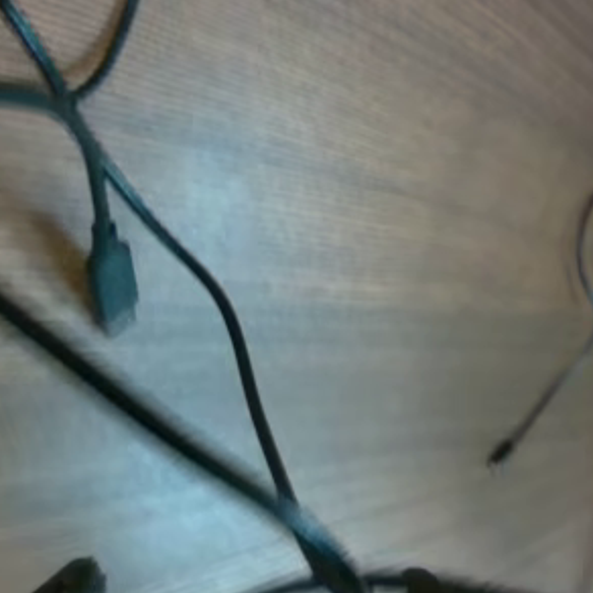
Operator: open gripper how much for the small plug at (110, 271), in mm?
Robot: approximately 16 millimetres
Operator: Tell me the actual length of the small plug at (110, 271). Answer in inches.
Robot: approximately 1.2 inches
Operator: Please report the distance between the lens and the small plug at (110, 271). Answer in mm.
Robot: approximately 211 millimetres
